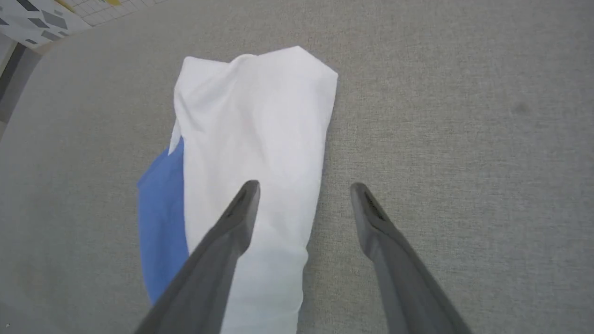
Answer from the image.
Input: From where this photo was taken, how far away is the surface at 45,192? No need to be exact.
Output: 300 millimeters.
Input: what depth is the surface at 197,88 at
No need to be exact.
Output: 203 millimeters.
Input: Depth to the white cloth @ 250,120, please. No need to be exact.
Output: 173 millimeters.
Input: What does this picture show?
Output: Two dark gripper fingers reach over a grey fabric-like surface where a white cloth lies partly over something blue.
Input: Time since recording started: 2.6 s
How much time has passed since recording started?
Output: 2.6 s
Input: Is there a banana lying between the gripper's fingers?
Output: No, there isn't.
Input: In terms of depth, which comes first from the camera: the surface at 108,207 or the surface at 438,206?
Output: The surface at 438,206.
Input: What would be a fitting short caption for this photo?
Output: Gripper above a white and blue cloth
